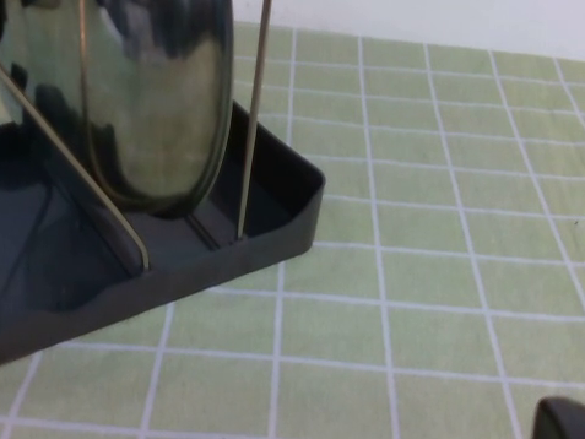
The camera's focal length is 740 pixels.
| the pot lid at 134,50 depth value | 227 millimetres |
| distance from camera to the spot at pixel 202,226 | 367 millimetres |
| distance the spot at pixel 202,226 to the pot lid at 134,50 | 150 millimetres |
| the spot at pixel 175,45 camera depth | 226 millimetres |
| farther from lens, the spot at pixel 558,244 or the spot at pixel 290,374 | The spot at pixel 558,244 |
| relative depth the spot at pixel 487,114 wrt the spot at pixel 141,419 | 207 millimetres |
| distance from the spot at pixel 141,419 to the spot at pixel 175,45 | 139 millimetres |
